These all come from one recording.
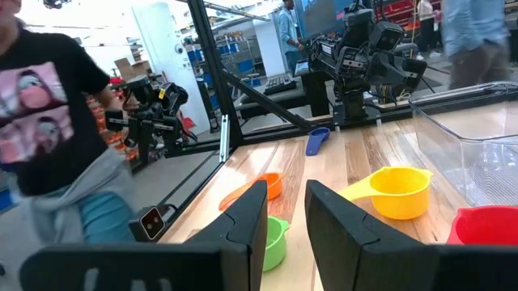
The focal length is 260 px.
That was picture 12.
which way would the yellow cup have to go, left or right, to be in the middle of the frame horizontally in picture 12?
left
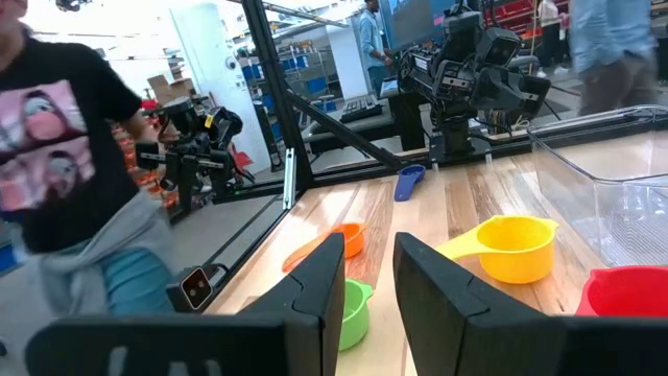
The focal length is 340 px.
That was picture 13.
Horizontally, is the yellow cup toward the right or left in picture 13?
right
